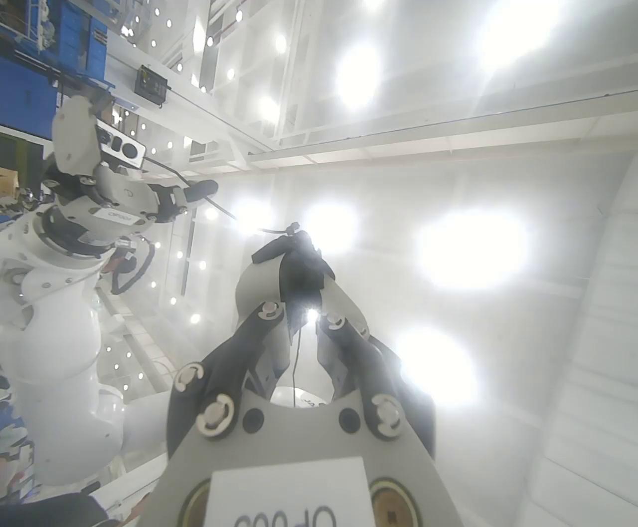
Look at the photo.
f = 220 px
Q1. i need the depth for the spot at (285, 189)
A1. 185.4 inches

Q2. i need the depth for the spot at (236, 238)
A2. 202.0 inches

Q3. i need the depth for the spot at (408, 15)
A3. 116.2 inches

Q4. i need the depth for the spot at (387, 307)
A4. 148.4 inches

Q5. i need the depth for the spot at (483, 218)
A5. 120.2 inches

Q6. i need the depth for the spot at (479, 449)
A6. 133.6 inches

